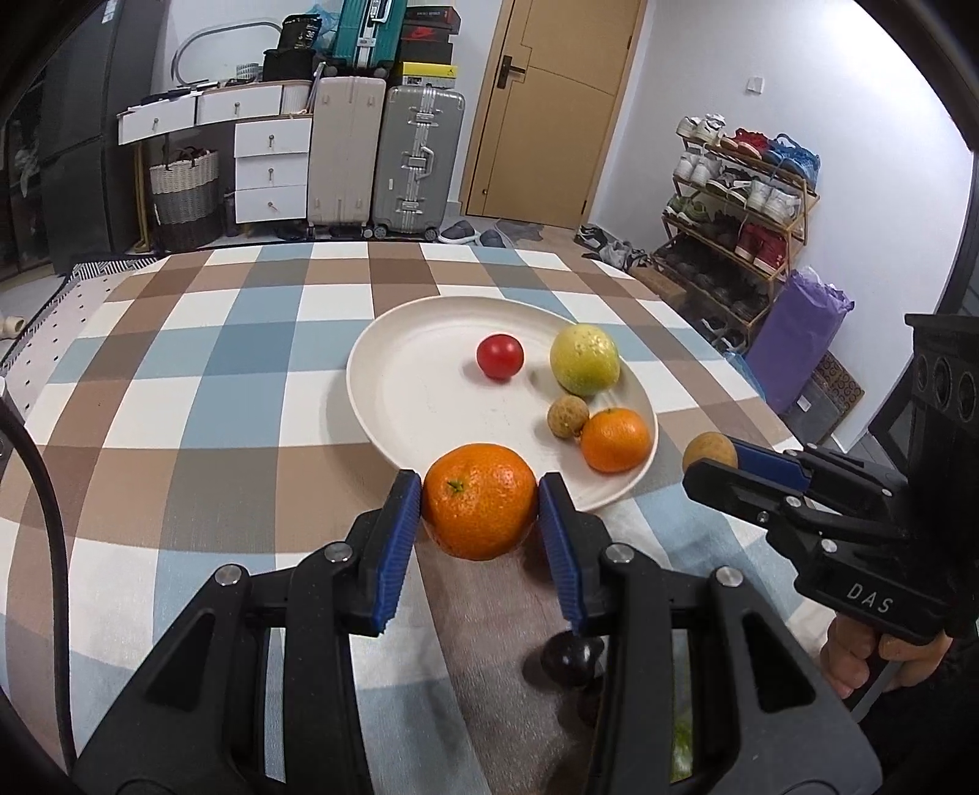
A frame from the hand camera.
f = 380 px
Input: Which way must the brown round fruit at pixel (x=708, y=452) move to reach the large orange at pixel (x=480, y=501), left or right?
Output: left
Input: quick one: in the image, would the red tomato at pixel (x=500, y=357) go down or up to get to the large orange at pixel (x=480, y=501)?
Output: down
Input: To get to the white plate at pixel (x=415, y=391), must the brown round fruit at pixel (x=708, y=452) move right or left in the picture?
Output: left
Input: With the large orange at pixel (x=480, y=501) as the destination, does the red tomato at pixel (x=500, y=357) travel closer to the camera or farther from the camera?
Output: closer
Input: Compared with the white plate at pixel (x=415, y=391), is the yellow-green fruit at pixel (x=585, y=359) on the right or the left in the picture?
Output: right
